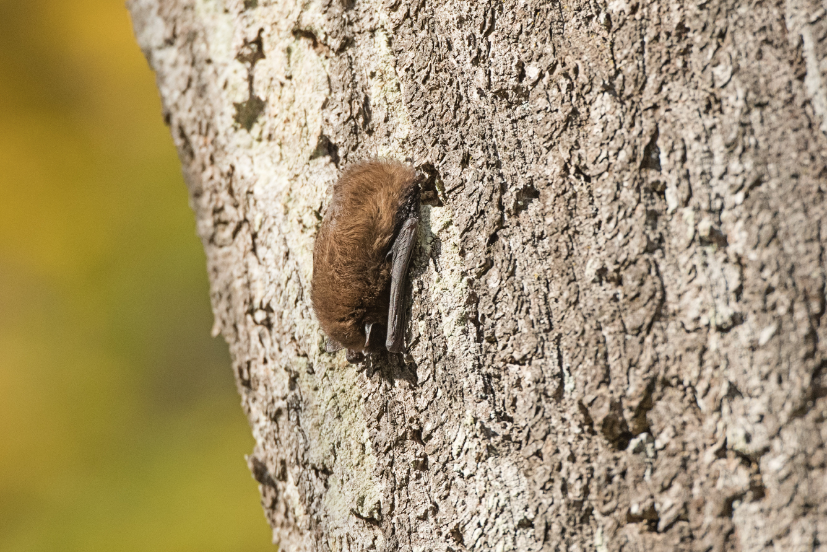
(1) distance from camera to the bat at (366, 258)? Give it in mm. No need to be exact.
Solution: About 167 mm.
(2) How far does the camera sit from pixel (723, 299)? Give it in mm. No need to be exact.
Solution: About 127 mm.
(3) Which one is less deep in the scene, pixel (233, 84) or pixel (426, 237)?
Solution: Pixel (426, 237).
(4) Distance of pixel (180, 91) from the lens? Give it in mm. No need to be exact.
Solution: About 212 mm.
